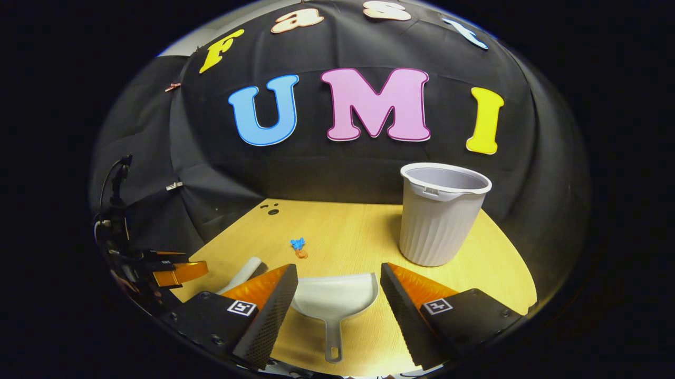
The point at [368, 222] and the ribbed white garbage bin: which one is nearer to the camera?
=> It's the ribbed white garbage bin.
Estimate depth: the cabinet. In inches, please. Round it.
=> This photo doesn't show any cabinet.
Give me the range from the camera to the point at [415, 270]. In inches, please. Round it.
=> The point at [415, 270] sits about 14 inches away.
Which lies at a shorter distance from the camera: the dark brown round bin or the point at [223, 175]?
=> I can't tell, because I don't see any dark brown round bin.
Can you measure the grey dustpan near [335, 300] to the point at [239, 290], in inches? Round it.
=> I'd say 11 inches.
